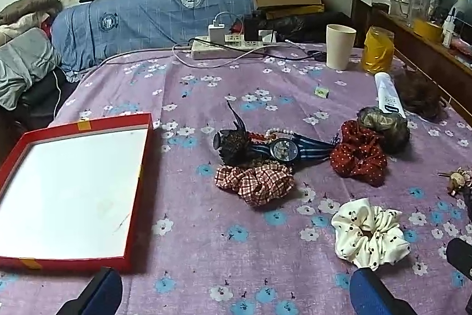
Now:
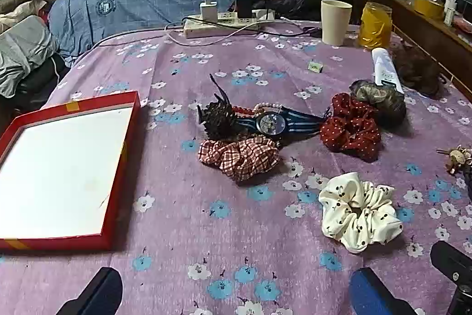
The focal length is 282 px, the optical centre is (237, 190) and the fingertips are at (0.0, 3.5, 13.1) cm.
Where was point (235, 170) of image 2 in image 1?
[253, 196]
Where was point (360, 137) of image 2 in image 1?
[368, 163]
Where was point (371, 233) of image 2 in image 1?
[382, 254]
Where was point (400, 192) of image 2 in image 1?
[406, 214]
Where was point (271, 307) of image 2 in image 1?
out of view
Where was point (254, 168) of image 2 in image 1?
[271, 193]
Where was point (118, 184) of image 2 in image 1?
[137, 207]
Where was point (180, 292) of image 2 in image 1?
[204, 313]
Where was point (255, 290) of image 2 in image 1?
[275, 310]
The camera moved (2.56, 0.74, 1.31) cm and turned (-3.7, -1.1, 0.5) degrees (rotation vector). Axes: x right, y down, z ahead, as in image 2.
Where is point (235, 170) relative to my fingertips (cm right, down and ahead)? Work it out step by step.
In image 1: (253, 196)
Lens distortion: small
Without the rotation = (253, 196) rotated by (3.7, 1.1, -0.5) degrees = (258, 178)
Shift in x = 258 - 235 = 23 px
Pixels from centre = 258 - 237 = 21 px
Depth = (focal length * move right - pixels from centre * move ahead) / shift = (282 * 2.56 - 21 * 1.31) / 23 = (721.92 - 27.51) / 23 = 694.41 / 23 = 30.2 cm
Right of the camera = (x - centre x) * depth / focal length = (235 - 237) * 30.2 / 282 = -0.2 cm
Down from the camera = (y - centre y) * depth / focal length = (170 - 190) * 30.2 / 282 = -2.1 cm
From the fingertips = (right, down, depth) - fingertips = (-0.2, -2.1, 30.2) - (0.0, 3.5, 13.1) = (-0.2, -5.6, 17.1) cm
Between the fingers? no
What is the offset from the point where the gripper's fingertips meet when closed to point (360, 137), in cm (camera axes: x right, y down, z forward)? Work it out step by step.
In image 1: (368, 163)
Lens distortion: too large to triangulate
Depth by eye ≈ 32.4 cm
Right of the camera ≈ 15.4 cm
Down from the camera ≈ -6.5 cm
From the fingertips = (right, down, depth) - fingertips = (15.4, -6.5, 32.4) - (0.0, 3.5, 13.1) = (15.4, -10.0, 19.3) cm
Between the fingers? no
